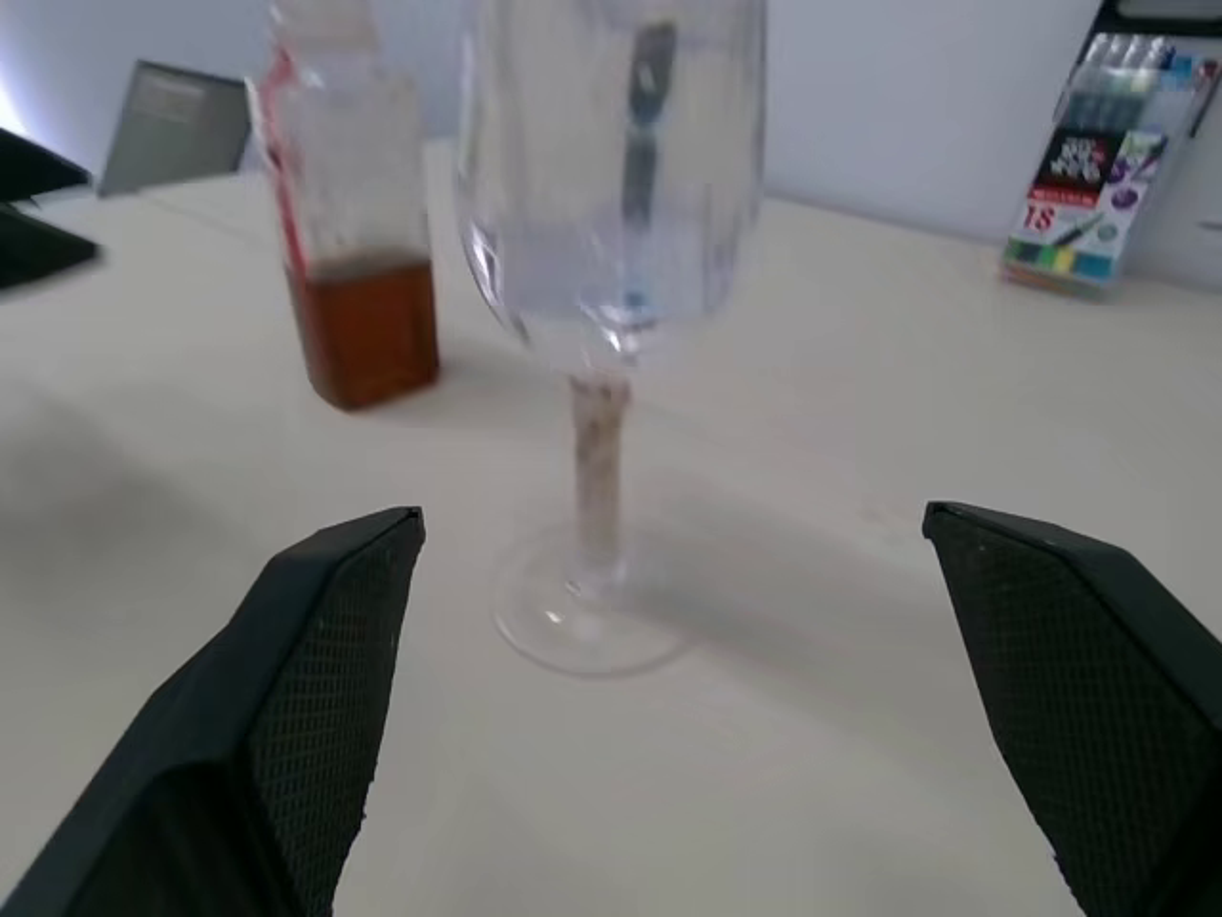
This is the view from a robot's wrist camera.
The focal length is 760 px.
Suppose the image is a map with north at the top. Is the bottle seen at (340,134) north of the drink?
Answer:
yes
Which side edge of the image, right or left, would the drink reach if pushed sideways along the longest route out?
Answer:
right
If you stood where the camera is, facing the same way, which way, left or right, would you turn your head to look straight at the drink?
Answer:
left
